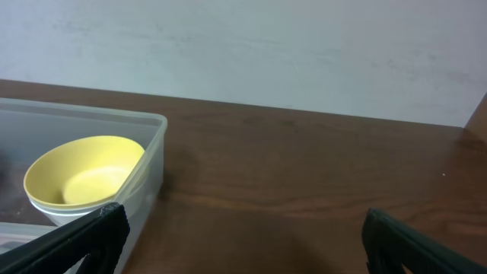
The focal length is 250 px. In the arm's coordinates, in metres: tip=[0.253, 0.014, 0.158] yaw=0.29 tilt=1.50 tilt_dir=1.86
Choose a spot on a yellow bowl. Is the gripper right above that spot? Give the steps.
Yellow bowl: pixel (77, 176)
Where the gripper would land: below the picture
Offset right in the picture ≈ -0.205 m
Offset up in the picture ≈ 0.179 m
Picture right, in the arm's axes = (cos(yaw), sin(yaw)) = (cos(0.29), sin(0.29)) = (0.958, 0.286)
Picture up, in the arm's axes = (-sin(yaw), cos(yaw)) = (-0.286, 0.958)
Move = offset right × picture right + offset up × picture up = -0.205 × (0.958, 0.286) + 0.179 × (-0.286, 0.958) = (-0.248, 0.113) m
Target = tip + move = (0.253, 0.014) + (-0.248, 0.113) = (0.005, 0.127) m
Distance to move = √((-0.248)² + 0.113²) = 0.273 m
Lined up (within 0.02 m)? 0.273 ≥ 0.02, so no
